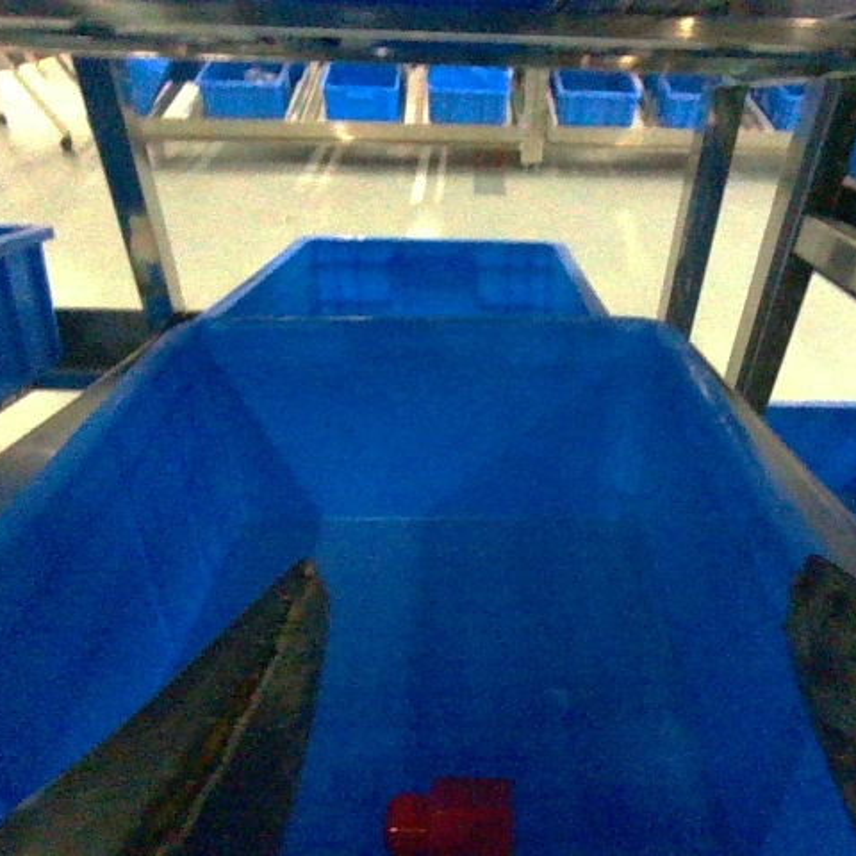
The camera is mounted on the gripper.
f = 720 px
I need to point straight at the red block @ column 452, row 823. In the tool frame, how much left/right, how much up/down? Left: 0.023 m / down: 0.225 m
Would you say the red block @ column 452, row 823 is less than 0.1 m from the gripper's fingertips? No
